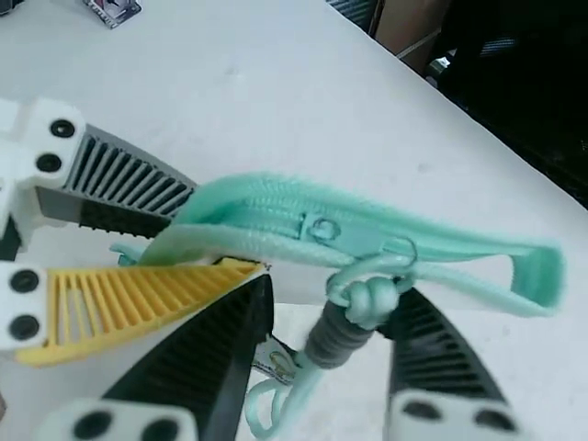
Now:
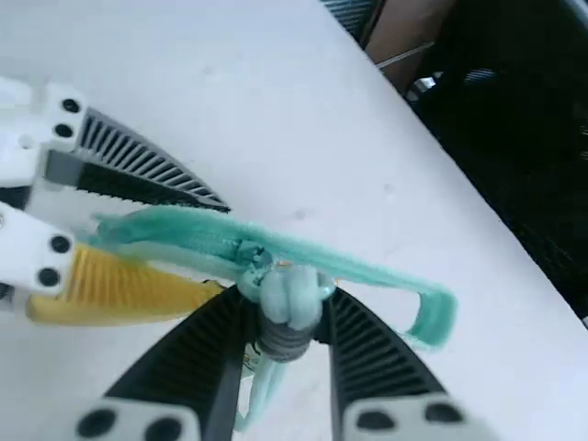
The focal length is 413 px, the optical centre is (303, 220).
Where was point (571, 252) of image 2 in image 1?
out of view
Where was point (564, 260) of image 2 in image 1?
out of view
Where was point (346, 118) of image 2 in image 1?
[363, 108]
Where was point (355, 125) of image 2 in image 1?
[373, 113]
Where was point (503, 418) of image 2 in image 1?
out of view
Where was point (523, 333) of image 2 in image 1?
out of view
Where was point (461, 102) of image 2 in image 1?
[482, 76]
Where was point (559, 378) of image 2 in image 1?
out of view
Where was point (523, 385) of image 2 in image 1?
out of view
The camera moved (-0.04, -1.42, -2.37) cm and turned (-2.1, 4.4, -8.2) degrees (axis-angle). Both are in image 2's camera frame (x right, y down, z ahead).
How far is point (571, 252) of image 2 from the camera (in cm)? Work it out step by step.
In image 1: out of view, so can't triangulate
Depth: about 57.6 cm
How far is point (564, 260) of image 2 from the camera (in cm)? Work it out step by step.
In image 1: out of view, so can't triangulate
Depth: about 59.5 cm
